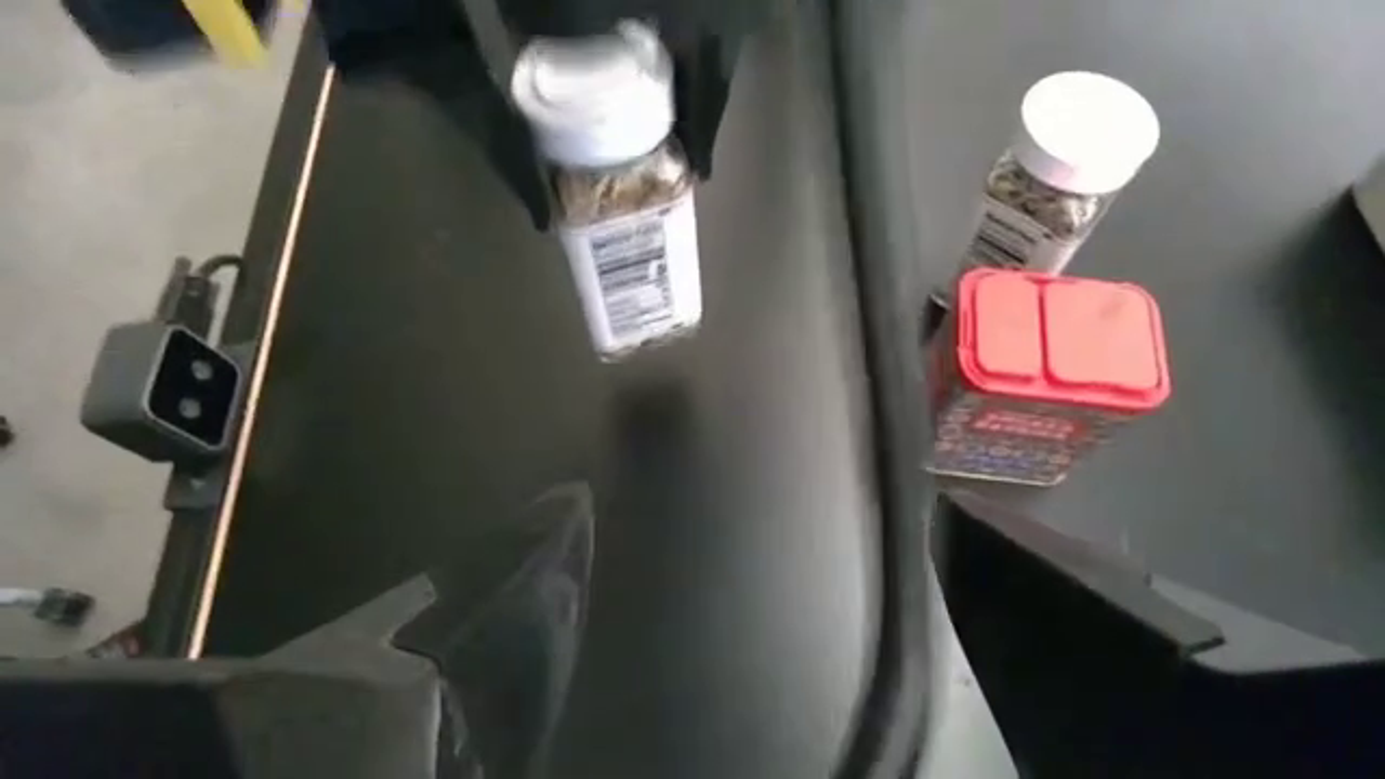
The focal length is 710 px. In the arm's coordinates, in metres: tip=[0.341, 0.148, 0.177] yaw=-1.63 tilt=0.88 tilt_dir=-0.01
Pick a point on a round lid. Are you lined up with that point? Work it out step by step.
Round lid: pixel (1089, 122)
Spot straight below the gripper: (746, 681)
Gap right in the picture ≈ 0.123 m
Gap up in the picture ≈ 0.166 m
Picture right, in the arm's axes = (cos(yaw), sin(yaw)) = (cos(-1.63), sin(-1.63)) = (-0.059, -0.998)
Picture up, in the arm's axes = (-sin(yaw), cos(yaw)) = (0.998, -0.059)
Move = gap right × picture right + gap up × picture up = 0.123 × (-0.059, -0.998) + 0.166 × (0.998, -0.059) = (0.158, -0.133) m
New position = tip + move = (0.341, 0.148) + (0.158, -0.133) = (0.499, 0.015) m
Length of the move = √(0.158² + (-0.133)²) = 0.207 m
Lined up (within 0.02 m)? 0.207 ≥ 0.02, so no
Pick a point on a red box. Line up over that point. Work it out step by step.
Red box: pixel (1046, 353)
Spot straight below the gripper: (746, 681)
Gap right in the picture ≈ 0.103 m
Gap up in the picture ≈ 0.091 m
Picture right, in the arm's axes = (cos(yaw), sin(yaw)) = (cos(-1.63), sin(-1.63)) = (-0.059, -0.998)
Picture up, in the arm's axes = (-sin(yaw), cos(yaw)) = (0.998, -0.059)
Move = gap right × picture right + gap up × picture up = 0.103 × (-0.059, -0.998) + 0.091 × (0.998, -0.059) = (0.085, -0.108) m
New position = tip + move = (0.341, 0.148) + (0.085, -0.108) = (0.426, 0.040) m
Length of the move = √(0.085² + (-0.108)²) = 0.137 m
Lined up before the move (within 0.02 m)? 0.137 ≥ 0.02, so no
